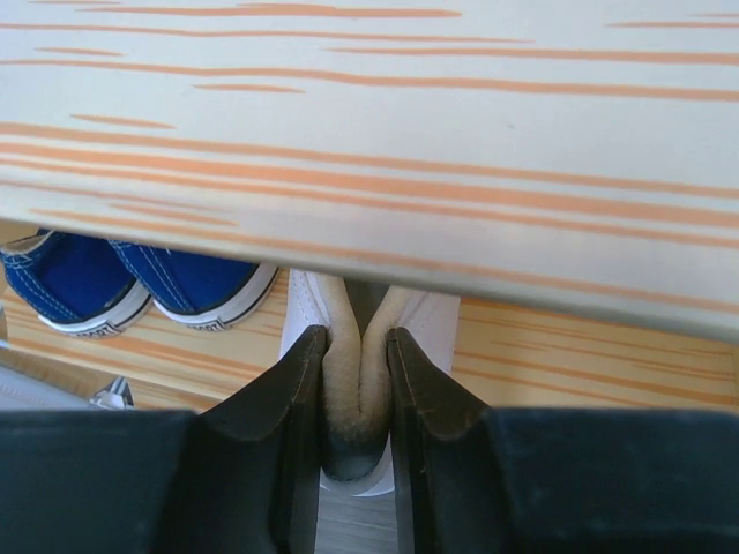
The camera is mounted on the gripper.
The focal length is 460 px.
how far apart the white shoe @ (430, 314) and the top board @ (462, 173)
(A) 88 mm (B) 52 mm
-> (A)
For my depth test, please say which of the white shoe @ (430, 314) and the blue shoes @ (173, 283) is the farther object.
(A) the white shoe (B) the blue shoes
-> (B)
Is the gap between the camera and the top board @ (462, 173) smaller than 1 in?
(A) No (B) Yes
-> (A)
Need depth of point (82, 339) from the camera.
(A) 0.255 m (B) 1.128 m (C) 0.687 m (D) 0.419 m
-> (A)
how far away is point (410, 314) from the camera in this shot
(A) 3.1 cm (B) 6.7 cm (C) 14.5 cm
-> (C)
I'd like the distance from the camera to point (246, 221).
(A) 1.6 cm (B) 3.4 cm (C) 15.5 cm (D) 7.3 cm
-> (D)
